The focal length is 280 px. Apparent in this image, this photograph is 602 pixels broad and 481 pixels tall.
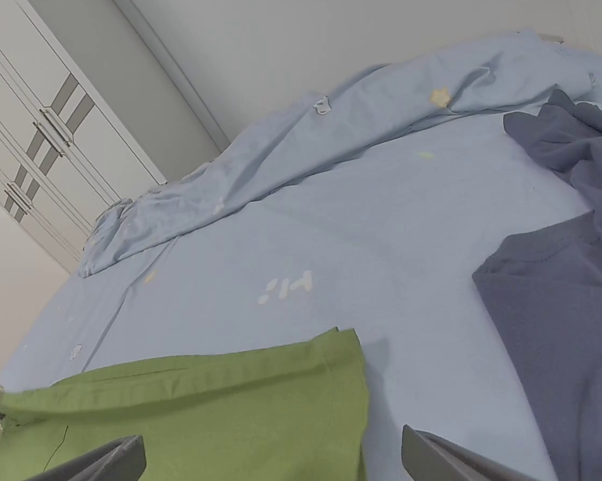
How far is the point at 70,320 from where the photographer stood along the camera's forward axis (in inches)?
19.55

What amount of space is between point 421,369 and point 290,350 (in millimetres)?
78

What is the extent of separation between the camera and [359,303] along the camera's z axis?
0.190 meters

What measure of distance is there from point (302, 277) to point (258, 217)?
0.178m

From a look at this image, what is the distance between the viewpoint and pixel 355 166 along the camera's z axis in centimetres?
38.2

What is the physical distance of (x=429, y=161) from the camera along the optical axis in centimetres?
30.9

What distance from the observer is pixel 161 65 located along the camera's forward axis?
1.296m

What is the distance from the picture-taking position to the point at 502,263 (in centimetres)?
15.7

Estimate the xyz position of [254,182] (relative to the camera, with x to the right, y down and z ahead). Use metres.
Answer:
(-0.074, -0.095, 0.456)

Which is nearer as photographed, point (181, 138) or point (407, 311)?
point (407, 311)

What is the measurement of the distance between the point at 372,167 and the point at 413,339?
256mm

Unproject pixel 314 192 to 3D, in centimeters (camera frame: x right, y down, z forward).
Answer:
(1.9, -6.4, 37.4)

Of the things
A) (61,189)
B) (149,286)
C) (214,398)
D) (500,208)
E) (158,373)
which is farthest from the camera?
(61,189)

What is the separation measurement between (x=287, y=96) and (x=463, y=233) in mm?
1370

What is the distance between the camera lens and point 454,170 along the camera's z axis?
0.273 m

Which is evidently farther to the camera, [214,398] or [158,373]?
[158,373]

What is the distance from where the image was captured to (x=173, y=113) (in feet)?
4.278

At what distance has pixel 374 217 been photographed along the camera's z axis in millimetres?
266

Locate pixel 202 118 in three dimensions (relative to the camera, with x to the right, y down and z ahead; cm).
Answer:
(-52.5, -69.9, 147.5)

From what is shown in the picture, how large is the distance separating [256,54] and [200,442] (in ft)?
4.986

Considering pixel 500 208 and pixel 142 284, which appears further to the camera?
pixel 142 284

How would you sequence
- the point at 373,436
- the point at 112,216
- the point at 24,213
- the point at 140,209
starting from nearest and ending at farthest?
the point at 373,436
the point at 140,209
the point at 112,216
the point at 24,213

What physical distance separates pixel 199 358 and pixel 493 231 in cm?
24.2
